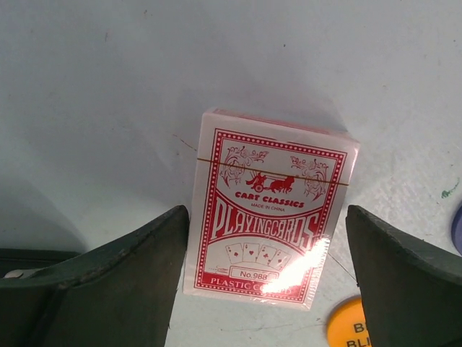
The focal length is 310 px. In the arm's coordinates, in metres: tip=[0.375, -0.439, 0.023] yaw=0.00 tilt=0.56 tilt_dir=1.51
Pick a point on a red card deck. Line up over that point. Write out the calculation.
Red card deck: pixel (276, 165)
Spot straight below the gripper: (266, 211)
Error right in the picture: about 0.003 m
Error up in the picture: about 0.026 m
Picture right, in the arm's axes = (cos(yaw), sin(yaw)) = (cos(0.00), sin(0.00)) = (1.000, 0.000)
Picture up, in the arm's axes = (-sin(yaw), cos(yaw)) = (0.000, 1.000)
Move = error right * picture right + error up * picture up = 0.003 * (1.000, 0.000) + 0.026 * (0.000, 1.000) = (0.003, 0.026) m
Target = tip + move = (0.375, -0.439) + (0.003, 0.026) = (0.378, -0.413) m
Length of the move = sqrt(0.003^2 + 0.026^2) = 0.026 m
Lined up before the move (within 0.02 m)? 0.026 >= 0.02, so no
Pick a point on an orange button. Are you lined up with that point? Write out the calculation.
Orange button: pixel (346, 332)
Spot straight below the gripper: (266, 211)
Error right in the picture: about 0.046 m
Error up in the picture: about -0.082 m
Picture right, in the arm's axes = (cos(yaw), sin(yaw)) = (cos(0.00), sin(0.00)) = (1.000, 0.000)
Picture up, in the arm's axes = (-sin(yaw), cos(yaw)) = (0.000, 1.000)
Move = error right * picture right + error up * picture up = 0.046 * (1.000, 0.000) + (-0.082) * (0.000, 1.000) = (0.046, -0.082) m
Target = tip + move = (0.375, -0.439) + (0.046, -0.082) = (0.421, -0.521) m
Length of the move = sqrt(0.046^2 + (-0.082)^2) = 0.094 m
Lined up (within 0.02 m)? 0.094 >= 0.02, so no
